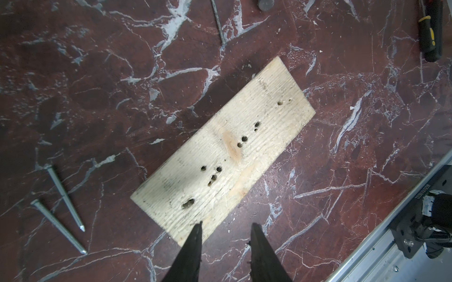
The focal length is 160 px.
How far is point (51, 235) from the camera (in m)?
0.154
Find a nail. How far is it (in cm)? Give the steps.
Pixel: (50, 170)
Opposite edges: (49, 167), (84, 231)
Span in the image = √((84 - 49)² + (231 - 167)²) = 73 px
Real span ≈ 6.7 cm
Distance from the camera = focal length · real span / span in the image = 160 · 6.7 / 73 = 14.7 cm
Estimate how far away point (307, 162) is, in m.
0.236
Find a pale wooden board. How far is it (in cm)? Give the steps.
Pixel: (178, 183)
Opposite edges: (159, 225), (301, 90)
Span in the image = √((301 - 159)² + (225 - 90)²) = 196 px
Real span ≈ 19.9 cm
Distance from the camera = focal length · real span / span in the image = 160 · 19.9 / 196 = 16.2 cm
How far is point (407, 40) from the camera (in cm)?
29.9
